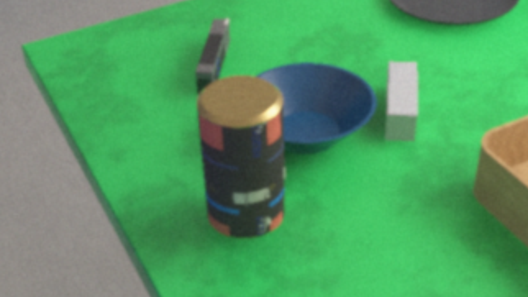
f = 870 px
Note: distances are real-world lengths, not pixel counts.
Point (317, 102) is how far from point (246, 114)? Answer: 0.21 m
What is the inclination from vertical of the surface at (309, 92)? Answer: 40 deg
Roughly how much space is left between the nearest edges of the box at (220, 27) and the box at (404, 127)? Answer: 0.17 m
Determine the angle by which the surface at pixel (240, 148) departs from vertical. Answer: 0 deg
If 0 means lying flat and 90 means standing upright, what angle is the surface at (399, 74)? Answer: 0 deg
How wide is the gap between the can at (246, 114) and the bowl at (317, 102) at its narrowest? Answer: 0.03 m
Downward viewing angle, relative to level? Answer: 38 deg
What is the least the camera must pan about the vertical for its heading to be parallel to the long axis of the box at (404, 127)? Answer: 8 deg
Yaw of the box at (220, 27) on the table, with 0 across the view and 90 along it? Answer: 83 deg
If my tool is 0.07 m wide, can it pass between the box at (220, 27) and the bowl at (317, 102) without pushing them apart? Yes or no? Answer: no
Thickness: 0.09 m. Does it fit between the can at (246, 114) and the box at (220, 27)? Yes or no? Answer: yes
